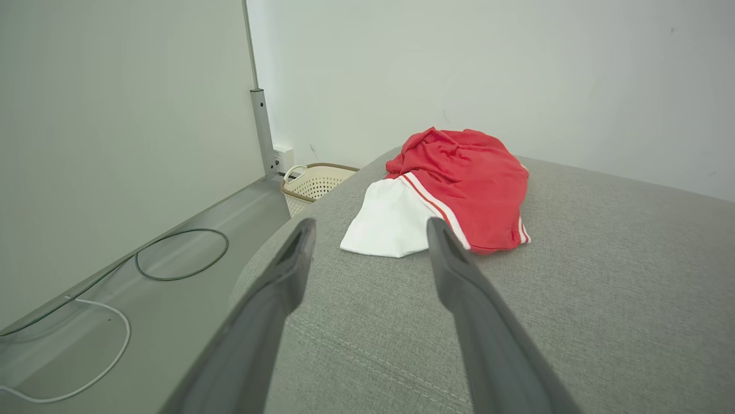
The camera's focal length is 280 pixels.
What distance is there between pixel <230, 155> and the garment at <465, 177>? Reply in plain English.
About 71.7cm apart.

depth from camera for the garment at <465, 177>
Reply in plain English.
About 33.5cm from the camera.

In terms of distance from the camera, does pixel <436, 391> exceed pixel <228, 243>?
no

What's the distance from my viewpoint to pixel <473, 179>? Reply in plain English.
That's 32.9cm.

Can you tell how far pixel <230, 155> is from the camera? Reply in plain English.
The depth is 82.1cm.

